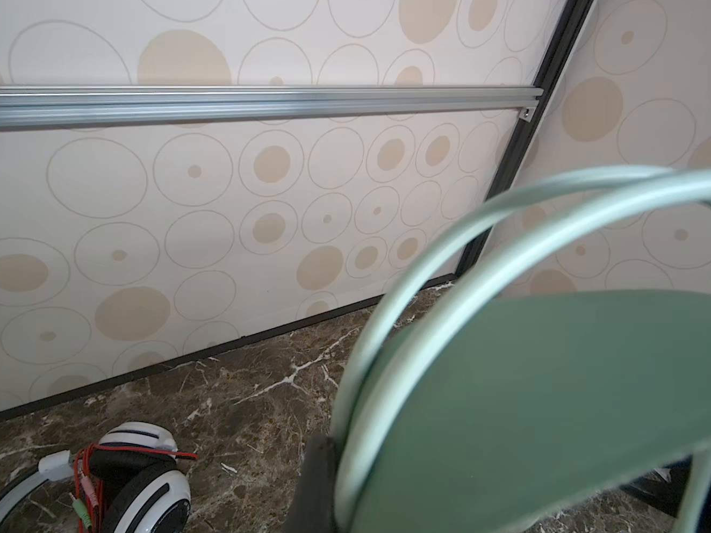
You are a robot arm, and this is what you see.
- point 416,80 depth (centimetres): 57
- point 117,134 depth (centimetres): 41
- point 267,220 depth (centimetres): 59
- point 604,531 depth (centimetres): 56
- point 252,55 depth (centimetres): 43
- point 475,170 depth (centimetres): 79
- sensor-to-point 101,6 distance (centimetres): 34
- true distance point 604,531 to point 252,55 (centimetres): 79
